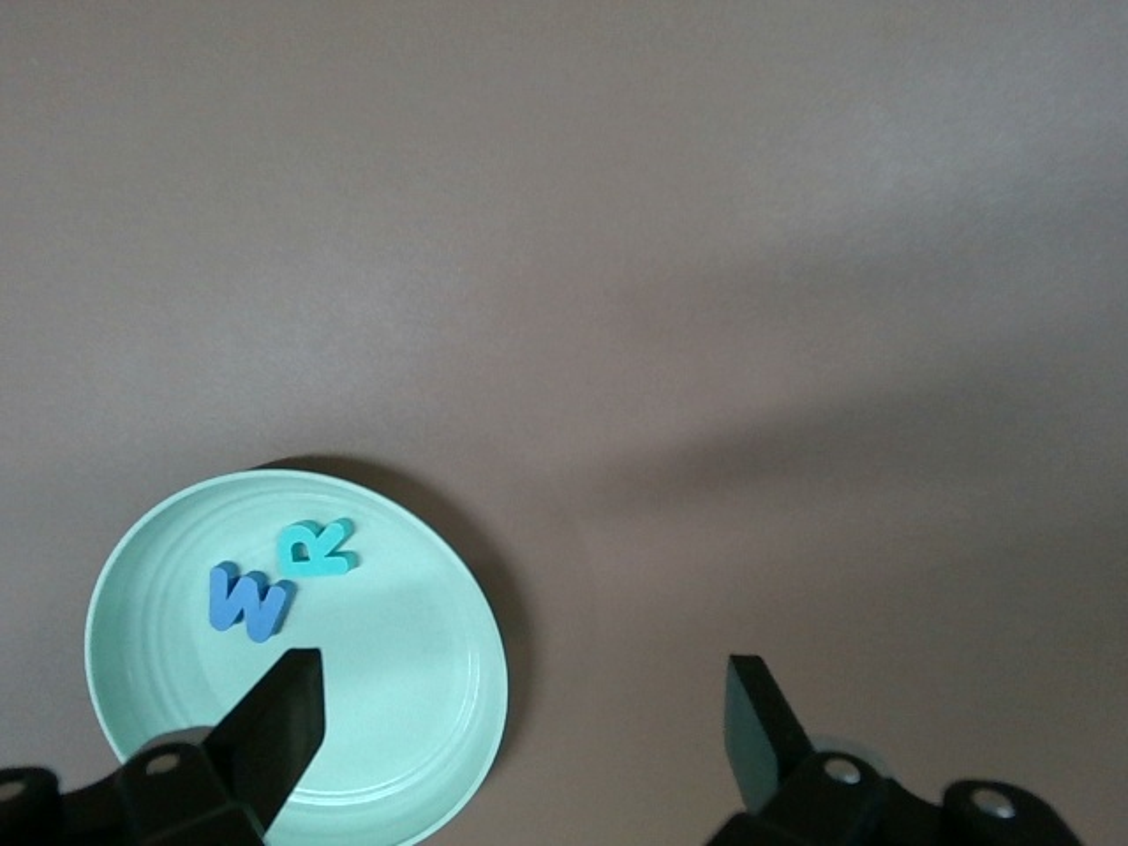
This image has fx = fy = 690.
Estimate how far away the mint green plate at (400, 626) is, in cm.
31.5
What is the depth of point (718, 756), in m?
0.337
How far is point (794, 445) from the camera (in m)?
0.308
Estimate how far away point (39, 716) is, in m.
0.355
